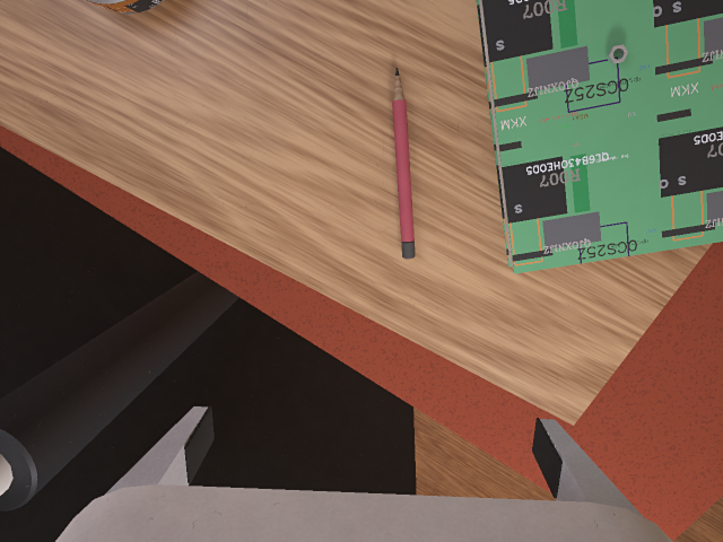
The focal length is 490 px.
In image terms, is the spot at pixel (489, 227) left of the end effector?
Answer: No.
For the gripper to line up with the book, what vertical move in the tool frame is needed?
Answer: Up by 9.0 cm.
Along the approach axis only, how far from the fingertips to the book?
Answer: 19.9 cm.
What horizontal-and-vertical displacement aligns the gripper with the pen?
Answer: Right by 1.8 cm and up by 6.1 cm.
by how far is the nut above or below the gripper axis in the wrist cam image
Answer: Up by 13.5 cm.
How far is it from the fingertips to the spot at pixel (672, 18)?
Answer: 30.6 cm.
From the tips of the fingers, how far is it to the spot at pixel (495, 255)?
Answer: 23.7 cm.
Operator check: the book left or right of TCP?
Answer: Right.
